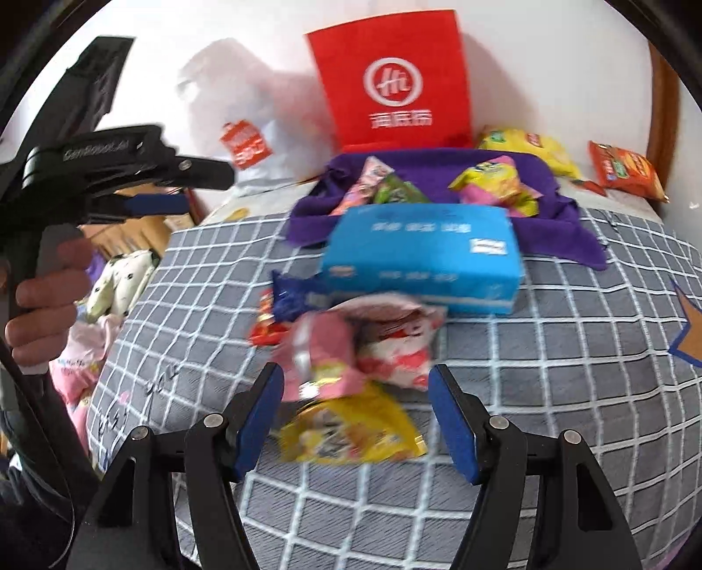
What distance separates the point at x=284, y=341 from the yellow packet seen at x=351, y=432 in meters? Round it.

0.07

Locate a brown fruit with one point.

Brown fruit not visible

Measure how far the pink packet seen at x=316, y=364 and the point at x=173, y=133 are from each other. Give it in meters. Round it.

0.81

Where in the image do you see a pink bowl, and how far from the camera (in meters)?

No pink bowl in this image

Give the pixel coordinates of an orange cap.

Not in frame

